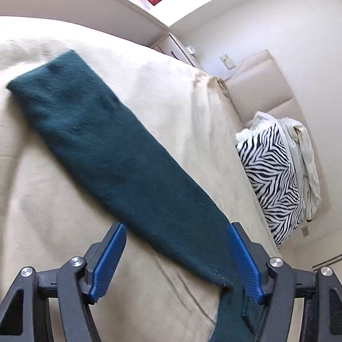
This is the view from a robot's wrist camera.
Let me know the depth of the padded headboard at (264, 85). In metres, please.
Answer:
I'd say 1.480 m.
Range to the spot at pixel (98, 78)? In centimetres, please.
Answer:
It's about 17.4 cm away.
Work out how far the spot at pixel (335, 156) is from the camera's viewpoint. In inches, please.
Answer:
57.8 in, roughly.
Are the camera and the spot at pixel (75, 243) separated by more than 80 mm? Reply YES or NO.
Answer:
YES.
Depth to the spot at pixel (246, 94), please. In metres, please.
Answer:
Roughly 1.563 m from the viewpoint.
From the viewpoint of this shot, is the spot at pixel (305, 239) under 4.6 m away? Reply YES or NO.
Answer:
YES.
